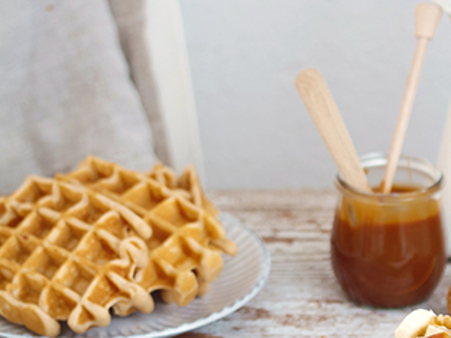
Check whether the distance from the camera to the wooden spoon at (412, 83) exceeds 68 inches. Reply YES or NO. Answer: NO.
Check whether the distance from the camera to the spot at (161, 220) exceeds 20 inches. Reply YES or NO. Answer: YES.
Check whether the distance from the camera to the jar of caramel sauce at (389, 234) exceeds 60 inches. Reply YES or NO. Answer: NO.
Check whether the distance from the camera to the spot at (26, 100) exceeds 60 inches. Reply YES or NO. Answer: NO.
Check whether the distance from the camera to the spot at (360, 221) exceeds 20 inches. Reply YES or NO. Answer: YES.
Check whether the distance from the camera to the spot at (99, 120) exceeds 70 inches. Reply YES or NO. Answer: NO.
